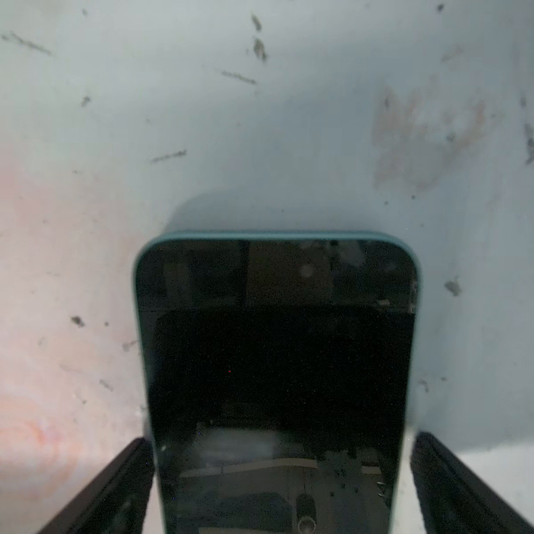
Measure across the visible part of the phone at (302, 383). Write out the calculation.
Physical size ≈ 7.0 cm
Edges: (146, 383), (407, 383)
Apparent size = 407 - 146 = 261 px
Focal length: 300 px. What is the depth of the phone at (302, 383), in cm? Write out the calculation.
Depth = focal length × physical size / apparent size = 300 × 7.0 / 261 = 8.0 cm
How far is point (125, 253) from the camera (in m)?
0.082
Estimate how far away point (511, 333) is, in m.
0.087
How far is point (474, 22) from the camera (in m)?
0.069
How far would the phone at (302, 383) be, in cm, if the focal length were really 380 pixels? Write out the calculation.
Depth = focal length × physical size / apparent size = 380 × 7.0 / 261 = 10.2 cm
